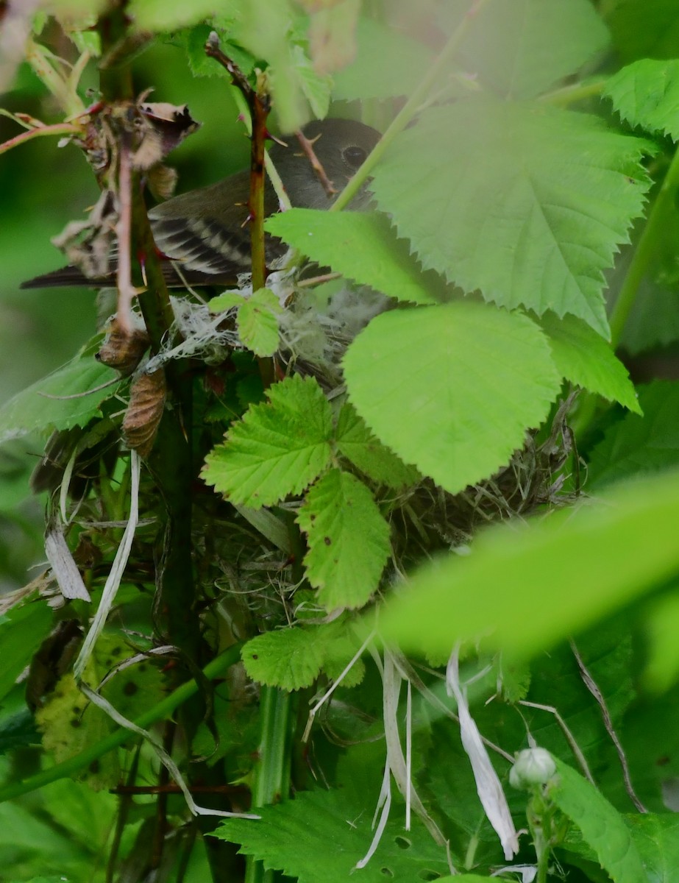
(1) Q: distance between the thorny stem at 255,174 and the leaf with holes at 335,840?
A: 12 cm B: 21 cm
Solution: B: 21 cm
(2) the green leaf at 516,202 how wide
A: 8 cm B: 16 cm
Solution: A: 8 cm
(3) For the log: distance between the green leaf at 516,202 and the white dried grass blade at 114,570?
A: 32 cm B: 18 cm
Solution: B: 18 cm
